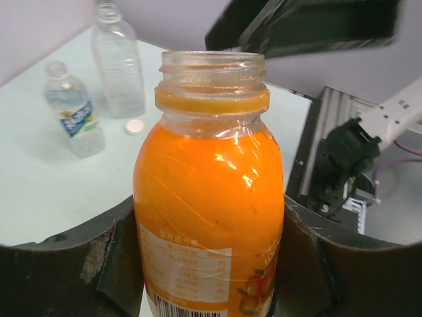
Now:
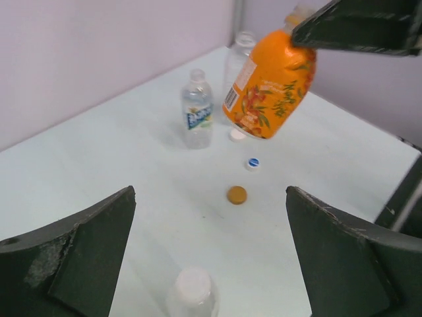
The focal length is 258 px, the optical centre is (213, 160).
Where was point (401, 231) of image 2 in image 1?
[312, 179]
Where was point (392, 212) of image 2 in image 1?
[301, 163]
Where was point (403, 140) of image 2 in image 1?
[295, 92]
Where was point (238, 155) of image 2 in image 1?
hidden
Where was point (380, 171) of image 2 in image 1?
[283, 127]
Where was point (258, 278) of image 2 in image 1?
hidden
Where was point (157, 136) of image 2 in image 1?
[35, 153]
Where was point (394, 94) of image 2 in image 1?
hidden
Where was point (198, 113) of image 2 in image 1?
[74, 116]
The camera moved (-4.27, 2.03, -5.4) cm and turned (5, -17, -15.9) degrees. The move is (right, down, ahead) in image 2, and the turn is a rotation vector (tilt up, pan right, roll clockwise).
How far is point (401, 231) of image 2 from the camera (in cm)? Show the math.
Match in image 1: (312, 179)
Lens distortion: small
Without the rotation = (312, 179) rotated by (-5, 17, 15.9) degrees = (401, 251)
Parallax in y = 251 - 231 = 20 px
Pixels from centre = 251 - 160 = 91 px
Depth = (focal length * move down - pixels from centre * move ahead) / parallax = (258 * 2.03 - 91 * (-5.4)) / 20 = (523.74 - (-491.4)) / 20 = 1015.14 / 20 = 50.8 cm
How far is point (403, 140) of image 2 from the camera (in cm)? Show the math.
Match in image 1: (295, 92)
Lens distortion: small
Without the rotation = (295, 92) rotated by (-5, 17, 15.9) degrees = (404, 146)
Parallax in y = 146 - 140 = 6 px, too small to triangulate
Depth ≈ 70.8 cm
